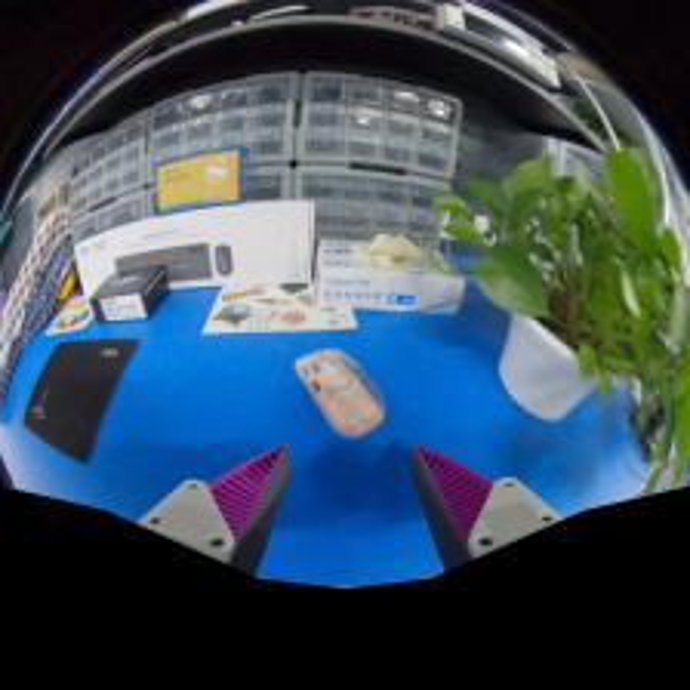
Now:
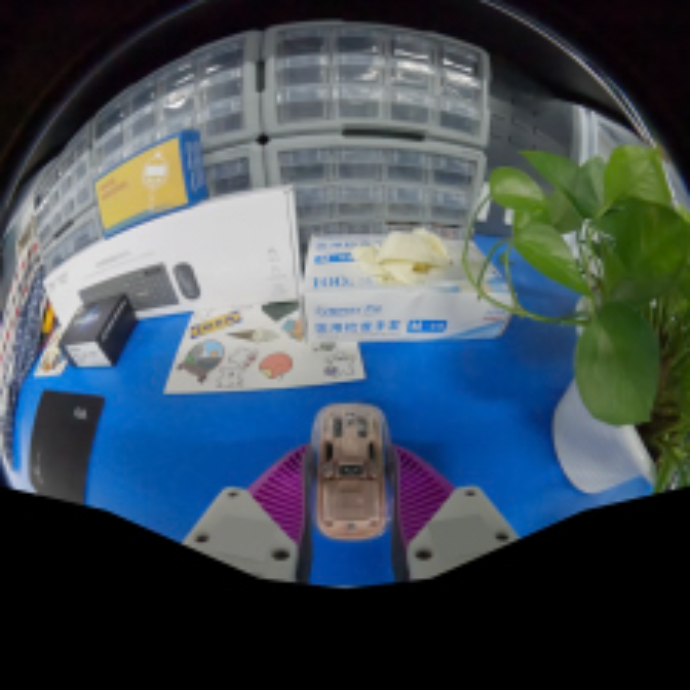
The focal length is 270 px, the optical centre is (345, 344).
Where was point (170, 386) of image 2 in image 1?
[208, 329]
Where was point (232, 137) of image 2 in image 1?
[272, 158]
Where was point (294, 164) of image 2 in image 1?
[312, 186]
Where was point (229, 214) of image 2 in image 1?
[268, 213]
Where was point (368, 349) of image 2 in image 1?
[359, 313]
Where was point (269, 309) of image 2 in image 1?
[285, 287]
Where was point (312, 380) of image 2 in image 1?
[320, 327]
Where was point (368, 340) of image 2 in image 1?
[359, 307]
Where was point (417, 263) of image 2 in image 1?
[395, 255]
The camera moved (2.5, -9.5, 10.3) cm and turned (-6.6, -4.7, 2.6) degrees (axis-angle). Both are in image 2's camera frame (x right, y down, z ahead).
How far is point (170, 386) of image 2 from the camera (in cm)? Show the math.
In image 1: (208, 329)
Lens distortion: too large to triangulate
Depth ≈ 24.1 cm
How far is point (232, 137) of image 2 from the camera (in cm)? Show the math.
In image 1: (272, 158)
Lens distortion: too large to triangulate
Depth ≈ 22.3 cm
